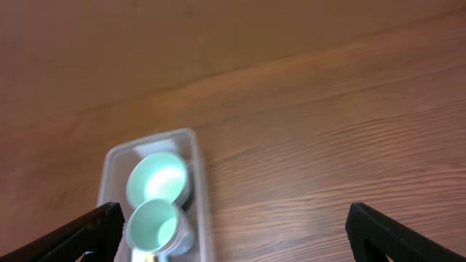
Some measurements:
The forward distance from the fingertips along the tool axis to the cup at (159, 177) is 34 centimetres.
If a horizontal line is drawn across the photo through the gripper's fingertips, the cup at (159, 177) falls above it.
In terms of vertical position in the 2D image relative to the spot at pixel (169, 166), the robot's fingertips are further down.
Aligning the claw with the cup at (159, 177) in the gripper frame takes 15 centimetres to the left and 23 centimetres down.
